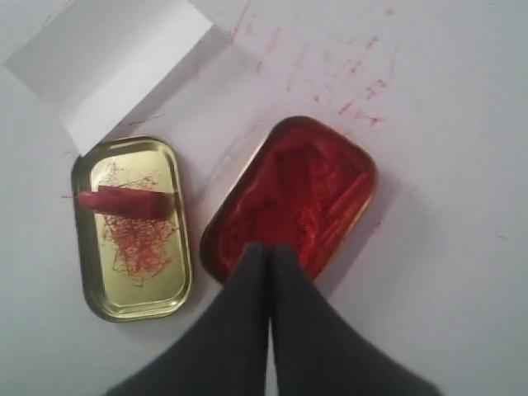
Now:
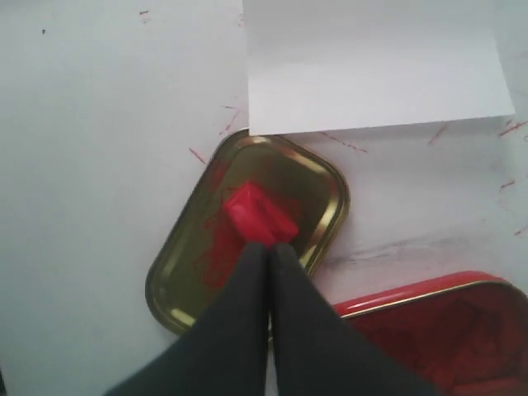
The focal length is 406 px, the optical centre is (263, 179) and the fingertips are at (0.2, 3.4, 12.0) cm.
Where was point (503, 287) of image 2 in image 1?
[291, 121]
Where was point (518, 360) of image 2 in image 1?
[348, 159]
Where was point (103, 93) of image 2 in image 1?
out of view
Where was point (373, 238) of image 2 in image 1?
[209, 161]
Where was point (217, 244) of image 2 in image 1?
[118, 243]
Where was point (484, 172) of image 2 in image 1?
[240, 70]
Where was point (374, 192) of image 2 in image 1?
[188, 133]
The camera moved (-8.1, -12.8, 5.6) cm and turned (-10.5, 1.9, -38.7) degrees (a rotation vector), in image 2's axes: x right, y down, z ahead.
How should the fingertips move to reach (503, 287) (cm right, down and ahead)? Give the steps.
Same point in image 1: (291, 121)
Lens distortion: small
With the camera's turn undone = (291, 121) rotated by (10.5, -1.9, 38.7) degrees = (335, 76)
Shift in y = 76 − 287 = -211 px
Pixels from centre = 76 − 179 = -103 px
Depth = (focal length × move down − pixels from centre × move ahead) ÷ shift = (406 × (-12.8) − (-103) × 5.6) ÷ (-211) = (-5196.8 − (-576.8)) ÷ (-211) = -4620 ÷ (-211) = 21.9 cm
Right of the camera = (x − centre x) × depth ÷ focal length = (503 − 263) × 21.9 ÷ 406 = 12.9 cm
Down from the camera = (y − centre y) × depth ÷ focal length = (287 − 179) × 21.9 ÷ 406 = 5.8 cm
From the fingertips = (right, down, depth) − fingertips = (12.9, 5.8, 21.9) − (0.2, 3.4, 12.0) = (12.7, 2.4, 9.9) cm
If I closed now, would that point be between the fingertips? no
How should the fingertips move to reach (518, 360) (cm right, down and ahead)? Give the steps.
Same point in image 1: (348, 159)
Lens distortion: small
With the camera's turn undone = (348, 159) rotated by (10.5, -1.9, 38.7) degrees = (354, 143)
Shift in y = 143 − 360 = -217 px
Pixels from centre = 143 − 179 = -36 px
Depth = (focal length × move down − pixels from centre × move ahead) ÷ shift = (406 × (-12.8) − (-36) × 5.6) ÷ (-217) = (-5196.8 − (-201.6)) ÷ (-217) = -4995.2 ÷ (-217) = 23.0 cm
Right of the camera ≈ 14.3 cm
Down from the camera ≈ 10.2 cm
From the fingertips = (right, down, depth) − fingertips = (14.3, 10.2, 23.0) − (0.2, 3.4, 12.0) = (14.1, 6.8, 11.0) cm
If I closed now, would that point be between the fingertips? no
